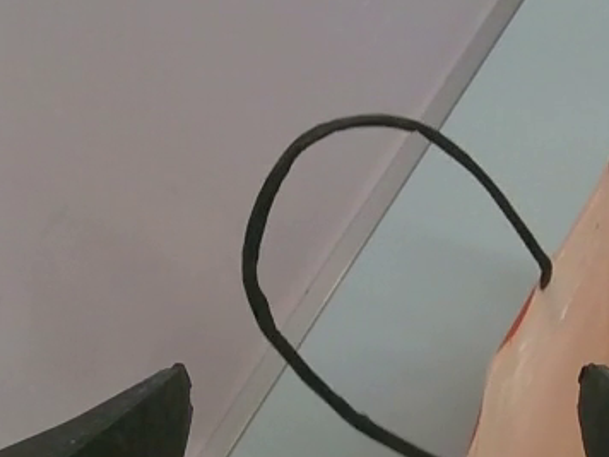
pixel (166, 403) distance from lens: 138 millimetres
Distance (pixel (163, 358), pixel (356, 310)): 157 millimetres
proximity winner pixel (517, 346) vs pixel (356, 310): pixel (517, 346)
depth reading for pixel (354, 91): 544 millimetres
